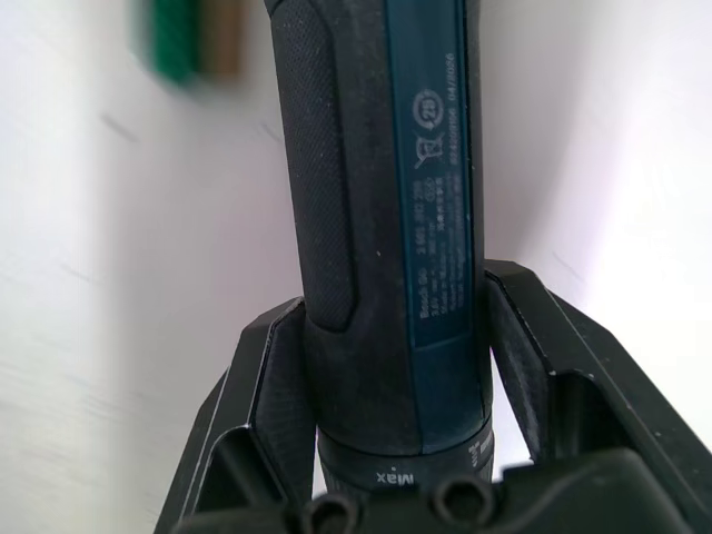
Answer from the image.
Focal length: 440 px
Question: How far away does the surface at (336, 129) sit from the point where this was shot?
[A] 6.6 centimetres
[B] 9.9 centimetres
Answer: [A]

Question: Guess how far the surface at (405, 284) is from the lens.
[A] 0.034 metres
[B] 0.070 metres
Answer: [B]

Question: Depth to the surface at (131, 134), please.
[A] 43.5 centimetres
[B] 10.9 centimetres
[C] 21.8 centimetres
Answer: [B]

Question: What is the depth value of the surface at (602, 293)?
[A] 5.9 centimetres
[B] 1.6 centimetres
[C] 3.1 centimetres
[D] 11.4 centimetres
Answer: [D]

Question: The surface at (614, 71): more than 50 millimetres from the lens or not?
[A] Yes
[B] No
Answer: [A]

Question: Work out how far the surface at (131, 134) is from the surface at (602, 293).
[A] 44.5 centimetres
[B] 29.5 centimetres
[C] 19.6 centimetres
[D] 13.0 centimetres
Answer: [D]

